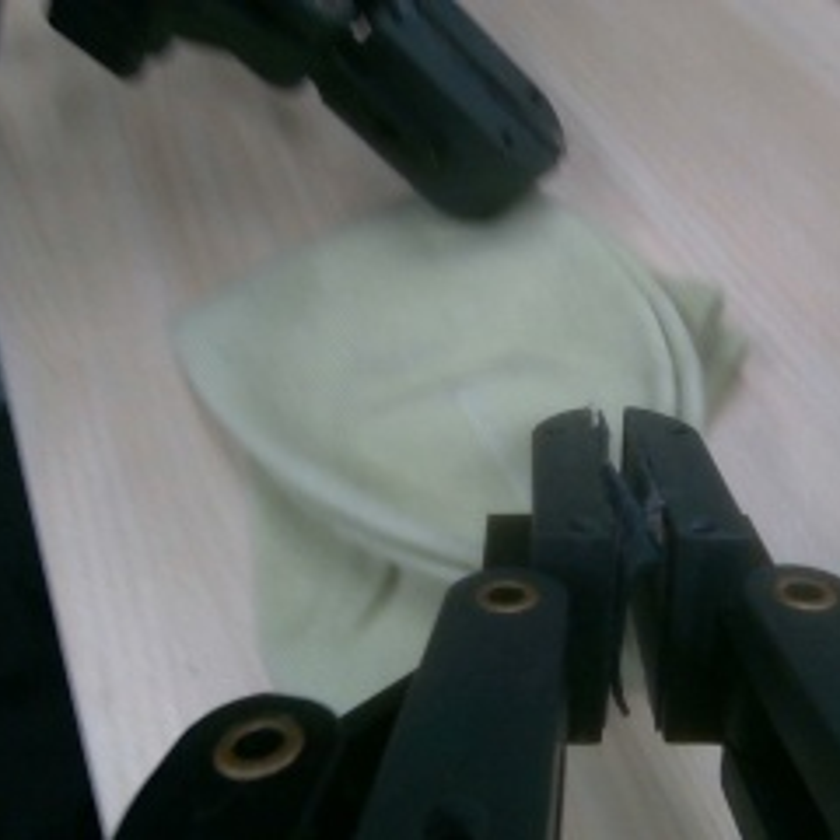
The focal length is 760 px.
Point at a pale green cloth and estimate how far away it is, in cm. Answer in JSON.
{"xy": [383, 362], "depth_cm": 13.8}
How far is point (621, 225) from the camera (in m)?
0.16
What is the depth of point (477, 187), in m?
0.14
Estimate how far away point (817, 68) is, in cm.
17.0
